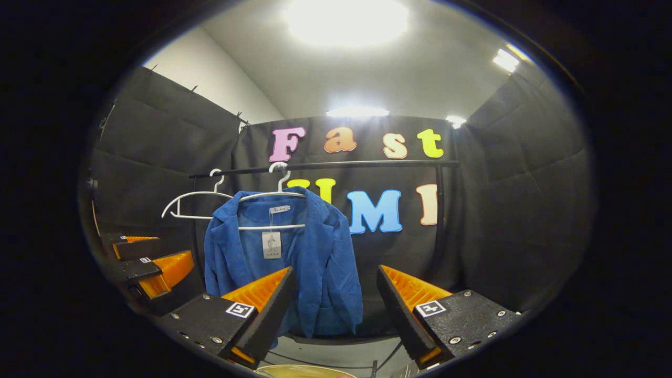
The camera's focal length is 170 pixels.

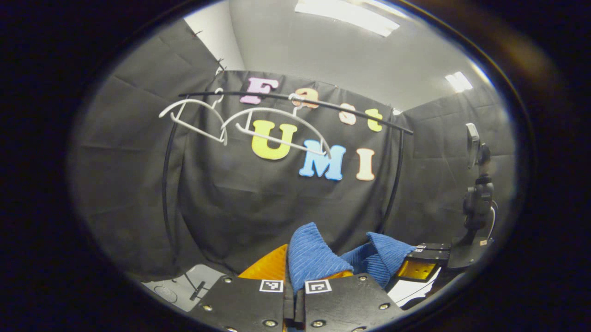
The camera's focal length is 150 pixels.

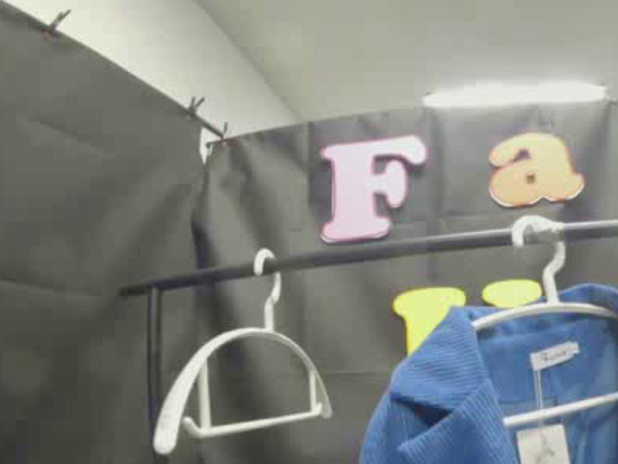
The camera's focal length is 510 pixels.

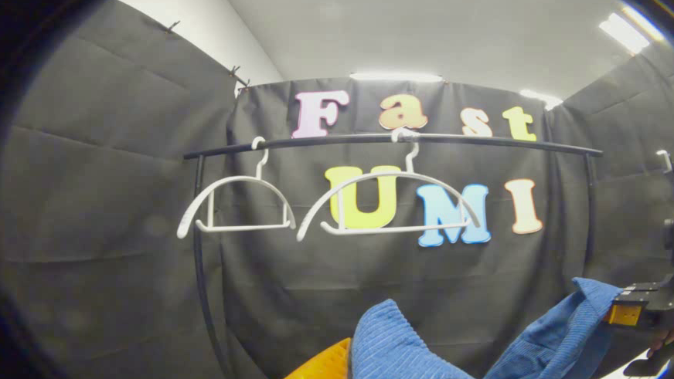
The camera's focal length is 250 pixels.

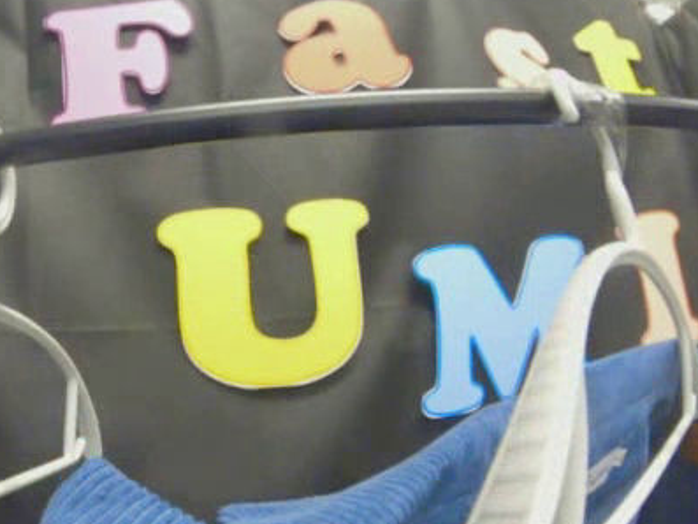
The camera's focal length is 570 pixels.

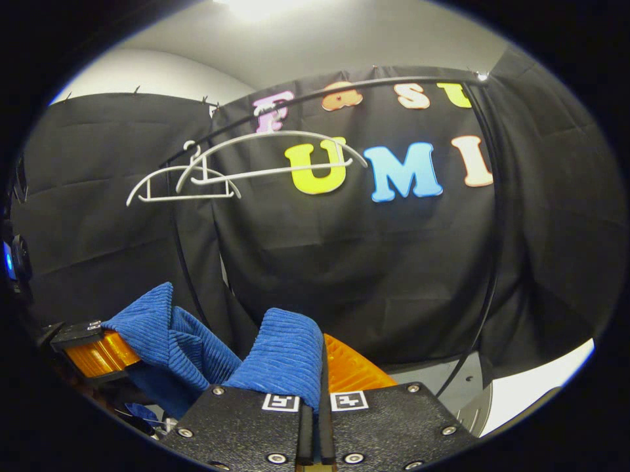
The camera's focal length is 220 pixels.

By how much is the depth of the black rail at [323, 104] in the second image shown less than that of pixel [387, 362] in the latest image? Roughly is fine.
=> 46 centimeters
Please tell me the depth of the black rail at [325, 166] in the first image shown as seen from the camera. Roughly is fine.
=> 41 centimeters
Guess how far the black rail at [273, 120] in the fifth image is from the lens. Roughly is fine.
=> 23 centimeters
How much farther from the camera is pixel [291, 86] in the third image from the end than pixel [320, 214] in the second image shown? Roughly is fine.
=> 29 centimeters
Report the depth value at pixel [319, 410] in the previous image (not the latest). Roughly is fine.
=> 83 centimeters
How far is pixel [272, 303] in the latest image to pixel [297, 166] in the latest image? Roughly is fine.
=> 83 centimeters
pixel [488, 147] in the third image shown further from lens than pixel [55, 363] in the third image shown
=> yes
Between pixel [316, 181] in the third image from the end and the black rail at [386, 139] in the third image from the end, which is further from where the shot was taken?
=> pixel [316, 181] in the third image from the end
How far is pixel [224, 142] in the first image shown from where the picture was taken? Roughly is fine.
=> 102 centimeters
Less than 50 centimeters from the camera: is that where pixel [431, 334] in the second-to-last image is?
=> no
